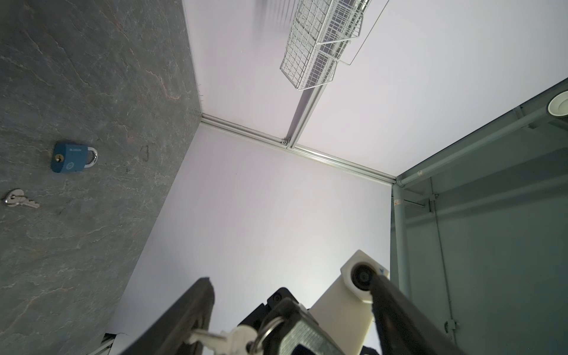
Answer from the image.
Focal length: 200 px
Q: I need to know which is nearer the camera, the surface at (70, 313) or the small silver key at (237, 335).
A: small silver key at (237, 335)
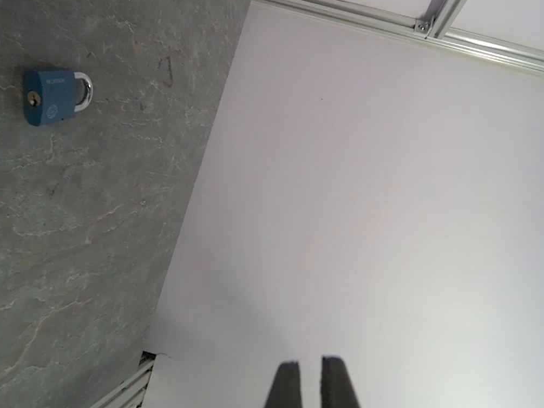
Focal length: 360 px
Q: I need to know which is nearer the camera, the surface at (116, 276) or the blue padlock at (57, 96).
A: blue padlock at (57, 96)
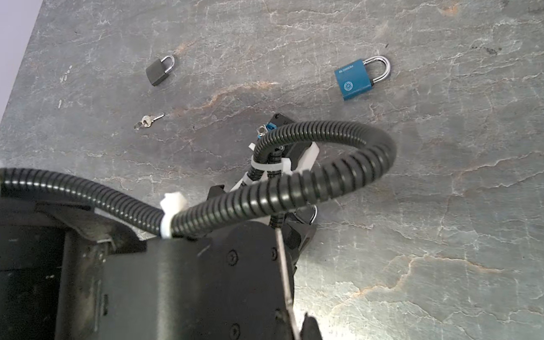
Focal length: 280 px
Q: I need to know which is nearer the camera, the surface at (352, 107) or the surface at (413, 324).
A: surface at (413, 324)
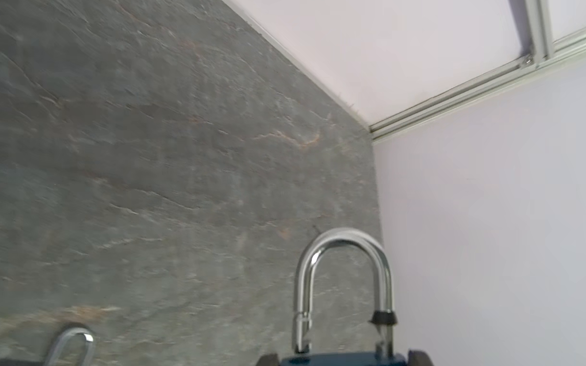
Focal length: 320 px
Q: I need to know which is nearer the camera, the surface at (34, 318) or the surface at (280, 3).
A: surface at (34, 318)
